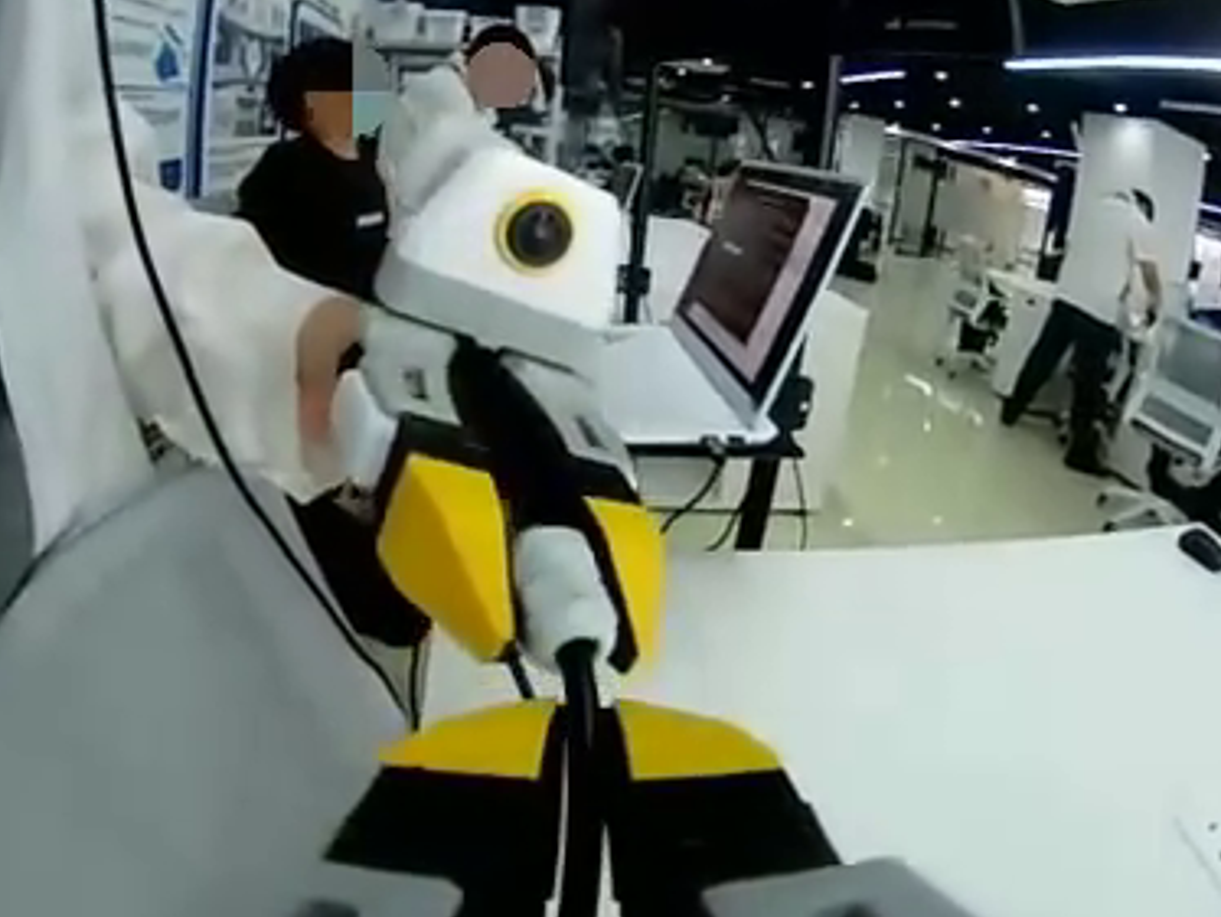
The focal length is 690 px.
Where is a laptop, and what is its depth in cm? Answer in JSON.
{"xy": [683, 380], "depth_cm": 72.1}
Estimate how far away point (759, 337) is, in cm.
64.5
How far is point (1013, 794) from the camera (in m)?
0.380
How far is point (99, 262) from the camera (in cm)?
25.4
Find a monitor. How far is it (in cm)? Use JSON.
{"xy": [778, 239], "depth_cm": 67.0}
